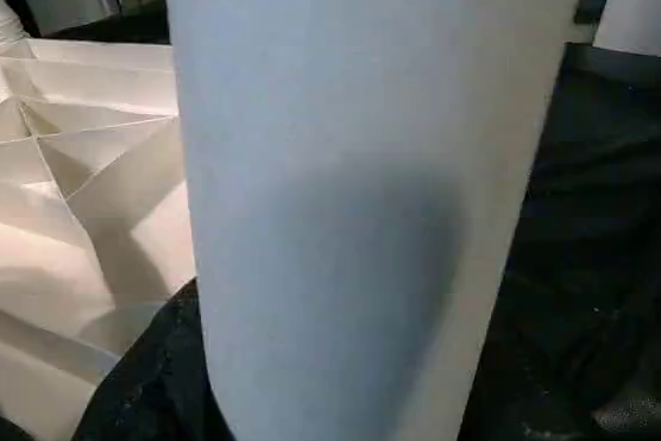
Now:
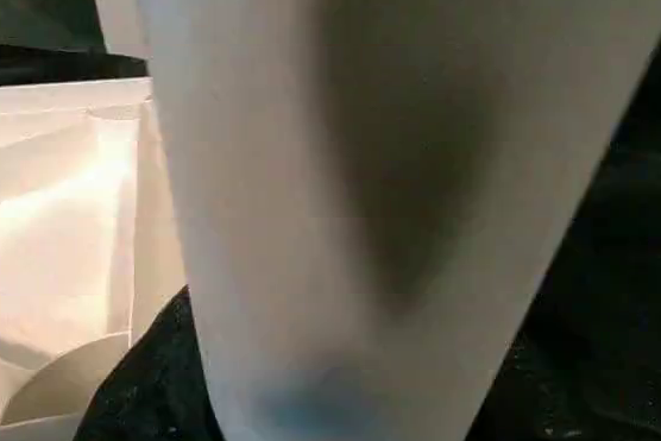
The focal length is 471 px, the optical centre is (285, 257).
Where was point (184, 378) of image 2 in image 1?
on the gripper
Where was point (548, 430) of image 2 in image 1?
on the gripper
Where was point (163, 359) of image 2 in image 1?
on the gripper
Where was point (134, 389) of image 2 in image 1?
on the gripper
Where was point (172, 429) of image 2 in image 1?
on the gripper
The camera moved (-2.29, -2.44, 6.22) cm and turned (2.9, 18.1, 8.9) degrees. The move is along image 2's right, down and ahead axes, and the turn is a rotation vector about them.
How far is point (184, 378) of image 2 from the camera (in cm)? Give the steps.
In image 1: it moves with the camera, so can't triangulate
Estimated depth ≈ 7.2 cm
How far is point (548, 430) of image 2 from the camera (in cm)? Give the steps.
In image 1: it moves with the camera, so can't triangulate
Estimated depth ≈ 6.3 cm
